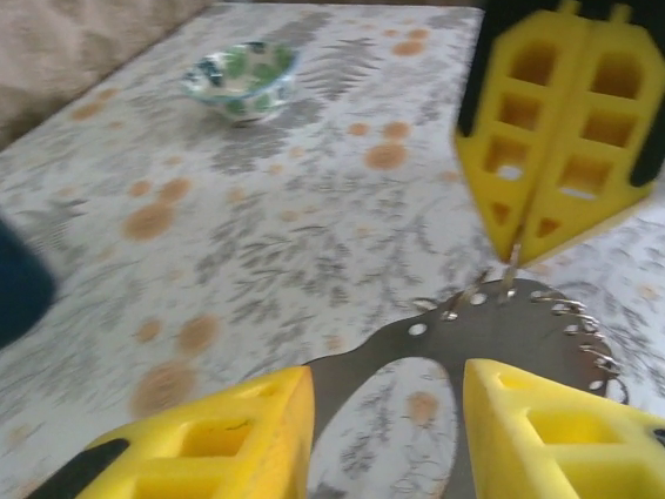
The lateral correction needed for the dark blue mug @ column 27, row 282 is to the left.
The camera is separated from the dark blue mug @ column 27, row 282 by 32.7 cm.
